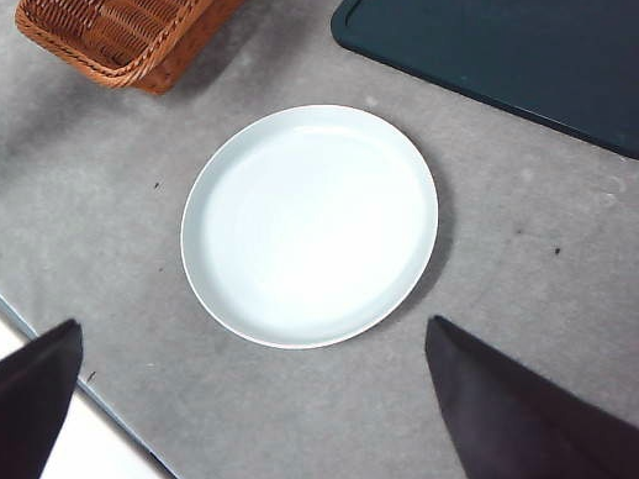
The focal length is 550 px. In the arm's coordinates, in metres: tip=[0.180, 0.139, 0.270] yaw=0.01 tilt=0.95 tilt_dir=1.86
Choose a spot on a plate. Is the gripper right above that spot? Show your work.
Plate: at (309, 224)
Where the gripper would land: (407, 456)
Error right in the image ≈ -0.047 m
Error up in the image ≈ 0.153 m
Image right, in the arm's axes = (cos(yaw), sin(yaw)) = (cos(0.01), sin(0.01)) = (1.000, 0.010)
Image up, in the arm's axes = (-sin(yaw), cos(yaw)) = (-0.010, 1.000)
Move = error right × image right + error up × image up = -0.047 × (1.000, 0.010) + 0.153 × (-0.010, 1.000) = (-0.049, 0.153) m
Target = tip + move = (0.180, 0.139) + (-0.049, 0.153) = (0.131, 0.292) m
Length of the move = √((-0.049)² + 0.153²) = 0.161 m
Lined up (within 0.02 m)? 0.161 ≥ 0.02, so no
